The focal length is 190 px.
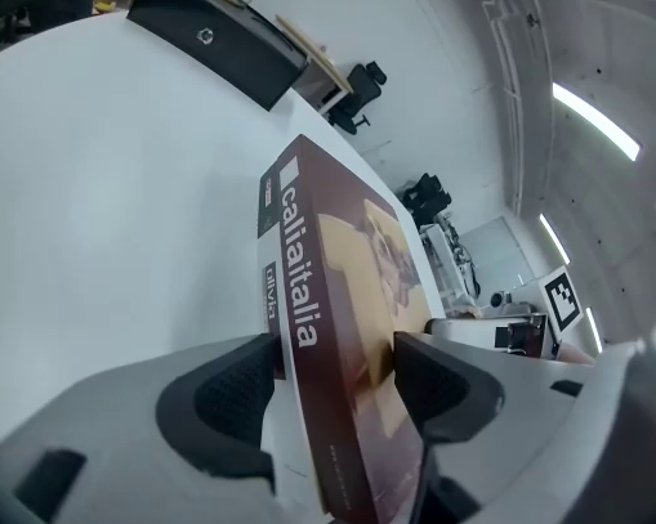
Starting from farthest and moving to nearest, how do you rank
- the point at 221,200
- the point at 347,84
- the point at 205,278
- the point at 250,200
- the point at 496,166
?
the point at 496,166, the point at 347,84, the point at 250,200, the point at 221,200, the point at 205,278

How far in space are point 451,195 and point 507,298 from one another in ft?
16.02

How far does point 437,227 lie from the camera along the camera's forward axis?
6.288 ft

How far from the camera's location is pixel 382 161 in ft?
10.51

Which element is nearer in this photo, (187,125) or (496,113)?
(187,125)

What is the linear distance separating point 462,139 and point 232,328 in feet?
13.90

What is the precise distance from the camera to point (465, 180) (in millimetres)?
3527

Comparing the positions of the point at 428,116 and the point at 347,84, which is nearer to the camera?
the point at 347,84

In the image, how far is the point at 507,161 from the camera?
9.680 ft

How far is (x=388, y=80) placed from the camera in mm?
1948

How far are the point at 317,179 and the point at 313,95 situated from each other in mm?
3096

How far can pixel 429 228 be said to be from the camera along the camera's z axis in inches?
77.65

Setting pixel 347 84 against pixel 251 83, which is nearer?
pixel 251 83

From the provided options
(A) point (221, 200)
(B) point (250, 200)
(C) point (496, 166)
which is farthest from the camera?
(C) point (496, 166)

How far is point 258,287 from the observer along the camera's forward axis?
0.13 metres

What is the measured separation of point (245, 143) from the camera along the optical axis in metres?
0.16

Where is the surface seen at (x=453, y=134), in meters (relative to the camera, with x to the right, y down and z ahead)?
(2.220, -2.218, 2.617)

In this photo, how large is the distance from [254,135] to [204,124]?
0.192 feet

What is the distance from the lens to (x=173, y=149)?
0.11m

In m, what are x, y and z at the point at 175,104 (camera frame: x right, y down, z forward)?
(-0.134, -0.130, 0.110)

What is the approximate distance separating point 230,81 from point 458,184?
484.5 cm

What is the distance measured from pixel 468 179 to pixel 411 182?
4.579ft

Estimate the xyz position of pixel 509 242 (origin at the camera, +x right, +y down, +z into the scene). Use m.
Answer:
(4.694, -0.378, 3.878)
